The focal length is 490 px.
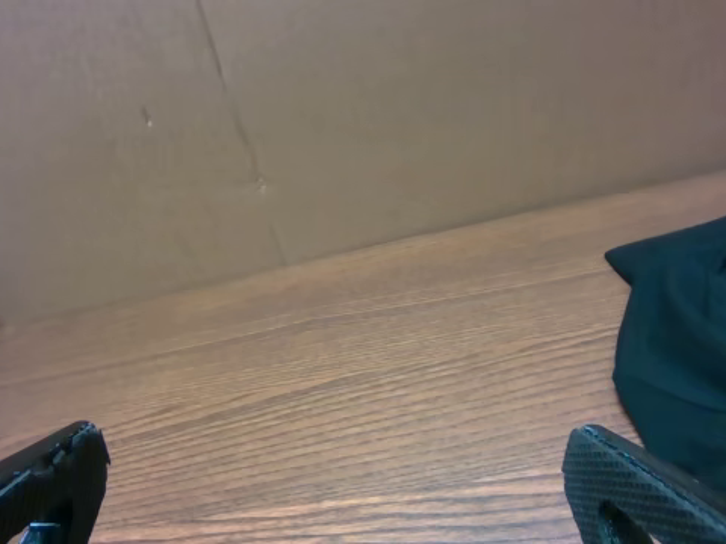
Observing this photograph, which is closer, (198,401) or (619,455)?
(619,455)

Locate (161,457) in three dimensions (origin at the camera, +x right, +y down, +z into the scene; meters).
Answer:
(-0.158, 0.145, 0.374)

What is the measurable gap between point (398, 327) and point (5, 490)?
15.99 inches

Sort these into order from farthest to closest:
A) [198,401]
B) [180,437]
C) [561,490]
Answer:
[198,401], [180,437], [561,490]

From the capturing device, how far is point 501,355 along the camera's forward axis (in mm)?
393

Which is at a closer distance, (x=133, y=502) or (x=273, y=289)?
(x=133, y=502)

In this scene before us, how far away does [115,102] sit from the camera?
1.754 ft

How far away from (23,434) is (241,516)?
0.903 feet

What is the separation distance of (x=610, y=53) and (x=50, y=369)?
71.3cm

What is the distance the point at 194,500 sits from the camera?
12.96 inches

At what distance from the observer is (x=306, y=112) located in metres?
0.552

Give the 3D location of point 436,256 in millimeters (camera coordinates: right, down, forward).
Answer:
(83, -18, 570)

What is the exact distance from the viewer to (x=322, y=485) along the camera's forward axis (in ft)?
1.045

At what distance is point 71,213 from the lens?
1.965ft

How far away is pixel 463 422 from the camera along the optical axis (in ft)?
1.117

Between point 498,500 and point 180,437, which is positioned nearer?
point 498,500

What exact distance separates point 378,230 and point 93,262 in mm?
384

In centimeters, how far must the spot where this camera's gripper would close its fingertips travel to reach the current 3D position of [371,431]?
26.9

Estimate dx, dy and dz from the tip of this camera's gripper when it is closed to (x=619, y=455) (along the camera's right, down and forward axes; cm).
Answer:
(4.7, -0.5, -1.4)

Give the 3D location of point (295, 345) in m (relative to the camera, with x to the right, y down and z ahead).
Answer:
(-0.066, 0.071, 0.474)

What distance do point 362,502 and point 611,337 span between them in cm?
22.7

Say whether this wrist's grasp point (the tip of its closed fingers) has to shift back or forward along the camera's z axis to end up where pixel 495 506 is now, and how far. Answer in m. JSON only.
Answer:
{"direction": "forward", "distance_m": 0.185}

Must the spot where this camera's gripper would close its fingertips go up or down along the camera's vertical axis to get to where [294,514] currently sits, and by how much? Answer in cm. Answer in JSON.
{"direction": "down", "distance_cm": 11.7}

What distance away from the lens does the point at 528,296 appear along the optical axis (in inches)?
17.97

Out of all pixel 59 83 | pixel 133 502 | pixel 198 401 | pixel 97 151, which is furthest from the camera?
pixel 97 151

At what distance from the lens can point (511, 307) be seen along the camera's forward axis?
44.8 cm

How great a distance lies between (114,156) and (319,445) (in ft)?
1.411
